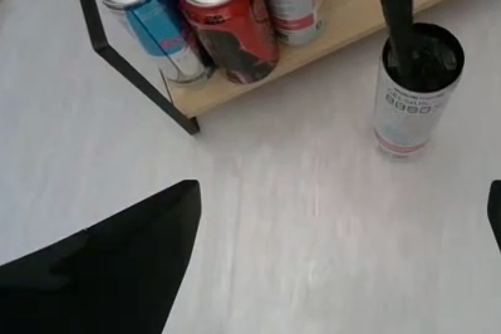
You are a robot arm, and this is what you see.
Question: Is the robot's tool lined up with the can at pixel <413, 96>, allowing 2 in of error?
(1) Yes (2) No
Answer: (2)

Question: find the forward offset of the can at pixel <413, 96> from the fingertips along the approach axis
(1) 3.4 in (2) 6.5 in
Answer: (2)

